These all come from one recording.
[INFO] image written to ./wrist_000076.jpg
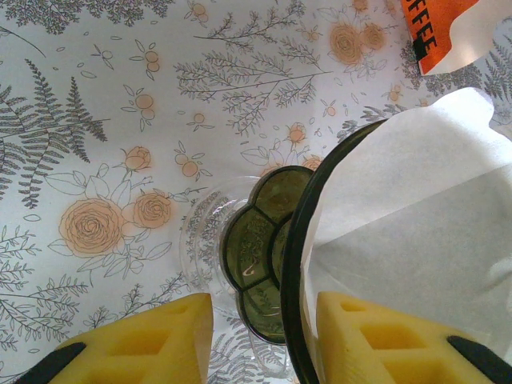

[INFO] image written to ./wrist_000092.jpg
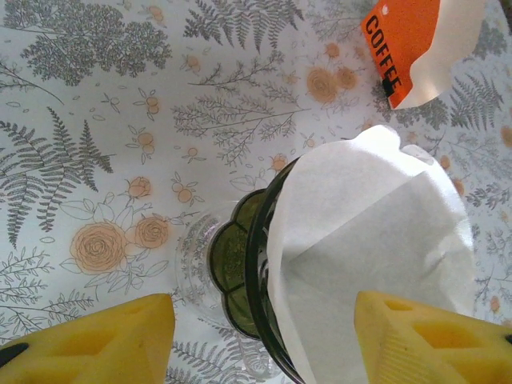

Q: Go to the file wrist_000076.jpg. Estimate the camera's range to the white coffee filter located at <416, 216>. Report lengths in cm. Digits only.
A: 13.2
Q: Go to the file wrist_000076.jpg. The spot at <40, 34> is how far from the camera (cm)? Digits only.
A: 21.3
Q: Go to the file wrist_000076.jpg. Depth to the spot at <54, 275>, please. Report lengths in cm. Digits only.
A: 20.4
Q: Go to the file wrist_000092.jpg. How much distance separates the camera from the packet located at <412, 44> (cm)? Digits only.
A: 34.6
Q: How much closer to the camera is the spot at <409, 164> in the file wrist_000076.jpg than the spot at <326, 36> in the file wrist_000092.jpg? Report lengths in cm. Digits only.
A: 27.9
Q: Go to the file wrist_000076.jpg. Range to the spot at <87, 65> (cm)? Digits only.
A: 22.3
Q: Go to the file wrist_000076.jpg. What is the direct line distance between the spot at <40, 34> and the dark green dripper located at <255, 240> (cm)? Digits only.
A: 20.8
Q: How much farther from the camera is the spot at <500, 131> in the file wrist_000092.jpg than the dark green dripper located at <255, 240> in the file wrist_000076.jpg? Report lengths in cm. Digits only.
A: 34.8
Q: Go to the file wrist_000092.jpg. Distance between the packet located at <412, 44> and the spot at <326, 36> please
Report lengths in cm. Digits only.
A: 10.1
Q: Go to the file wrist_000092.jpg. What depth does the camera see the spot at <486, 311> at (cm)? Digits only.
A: 40.8
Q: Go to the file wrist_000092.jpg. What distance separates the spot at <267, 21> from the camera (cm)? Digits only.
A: 35.6
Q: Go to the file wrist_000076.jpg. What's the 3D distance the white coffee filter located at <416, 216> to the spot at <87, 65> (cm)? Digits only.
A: 23.5
